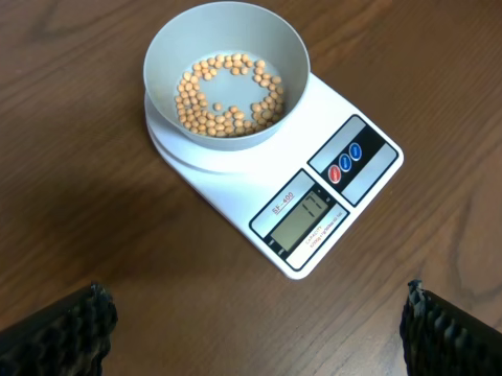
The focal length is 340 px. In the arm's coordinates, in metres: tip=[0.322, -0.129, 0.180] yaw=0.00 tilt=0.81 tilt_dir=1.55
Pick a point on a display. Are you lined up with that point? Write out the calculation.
Display: at (307, 212)
Spot straight below the gripper: (255, 313)
Gap right in the picture ≈ 0.042 m
Gap up in the picture ≈ 0.078 m
Picture right, in the arm's axes = (cos(yaw), sin(yaw)) = (cos(0.00), sin(0.00)) = (1.000, 0.000)
Picture up, in the arm's axes = (-sin(yaw), cos(yaw)) = (0.000, 1.000)
Move = gap right × picture right + gap up × picture up = 0.042 × (1.000, 0.000) + 0.078 × (0.000, 1.000) = (0.042, 0.078) m
New position = tip + move = (0.322, -0.129) + (0.042, 0.078) = (0.364, -0.051) m
Distance to move = √(0.042² + 0.078²) = 0.089 m
Lined up (within 0.02 m)? 0.089 ≥ 0.02, so no
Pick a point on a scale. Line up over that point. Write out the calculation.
Scale: at (292, 188)
Spot straight below the gripper: (255, 313)
Gap right in the picture ≈ 0.030 m
Gap up in the picture ≈ 0.097 m
Picture right, in the arm's axes = (cos(yaw), sin(yaw)) = (cos(0.00), sin(0.00)) = (1.000, 0.000)
Picture up, in the arm's axes = (-sin(yaw), cos(yaw)) = (0.000, 1.000)
Move = gap right × picture right + gap up × picture up = 0.030 × (1.000, 0.000) + 0.097 × (0.000, 1.000) = (0.030, 0.097) m
New position = tip + move = (0.322, -0.129) + (0.030, 0.097) = (0.352, -0.032) m
Distance to move = √(0.030² + 0.097²) = 0.102 m
Lined up to begin with (within 0.02 m)? 0.102 ≥ 0.02, so no
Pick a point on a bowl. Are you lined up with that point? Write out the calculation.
Bowl: at (224, 27)
Spot straight below the gripper: (255, 313)
Gap right in the picture ≈ -0.028 m
Gap up in the picture ≈ 0.219 m
Picture right, in the arm's axes = (cos(yaw), sin(yaw)) = (cos(0.00), sin(0.00)) = (1.000, 0.000)
Picture up, in the arm's axes = (-sin(yaw), cos(yaw)) = (0.000, 1.000)
Move = gap right × picture right + gap up × picture up = -0.028 × (1.000, 0.000) + 0.219 × (0.000, 1.000) = (-0.028, 0.219) m
New position = tip + move = (0.322, -0.129) + (-0.028, 0.219) = (0.294, 0.090) m
Distance to move = √((-0.028)² + 0.219²) = 0.221 m
Lined up (within 0.02 m)? 0.221 ≥ 0.02, so no
